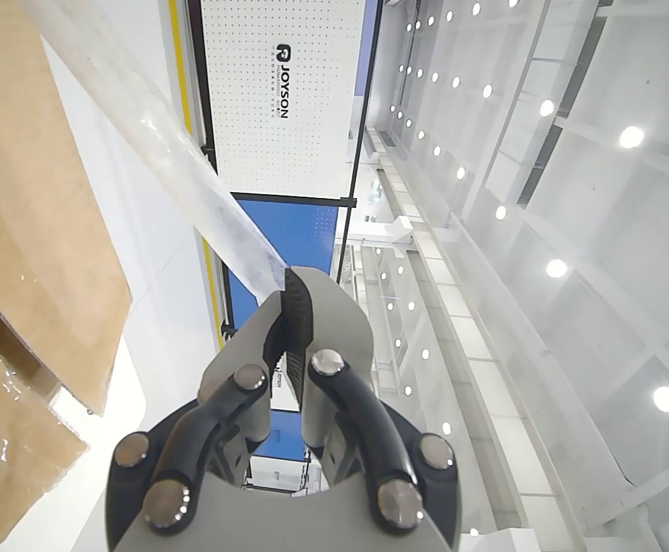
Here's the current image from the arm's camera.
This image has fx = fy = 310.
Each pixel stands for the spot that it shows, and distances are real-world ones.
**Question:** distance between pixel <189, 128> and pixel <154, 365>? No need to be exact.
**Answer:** 150 cm

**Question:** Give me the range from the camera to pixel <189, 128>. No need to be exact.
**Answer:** 193 cm

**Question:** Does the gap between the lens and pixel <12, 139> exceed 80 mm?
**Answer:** yes

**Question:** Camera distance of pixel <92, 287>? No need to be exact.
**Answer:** 22 cm

